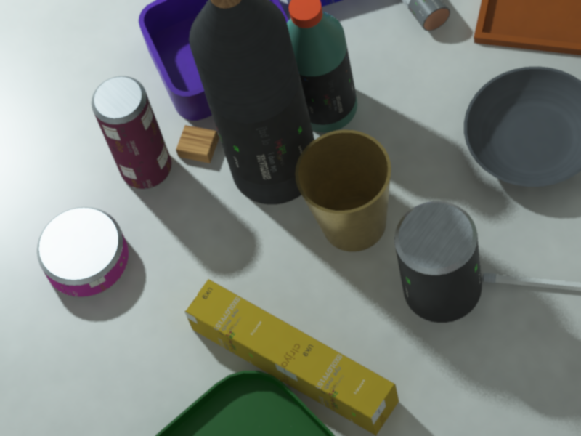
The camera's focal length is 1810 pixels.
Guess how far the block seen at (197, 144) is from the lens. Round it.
180 centimeters

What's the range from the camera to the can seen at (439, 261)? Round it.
160 centimeters

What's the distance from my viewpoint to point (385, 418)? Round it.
165 centimeters

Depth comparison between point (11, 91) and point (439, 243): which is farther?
Point (11, 91)

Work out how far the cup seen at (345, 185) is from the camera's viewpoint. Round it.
175 centimeters

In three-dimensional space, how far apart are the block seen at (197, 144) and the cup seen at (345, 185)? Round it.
16 centimeters

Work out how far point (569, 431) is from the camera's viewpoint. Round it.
163 centimeters

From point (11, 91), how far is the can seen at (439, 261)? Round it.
53 centimeters

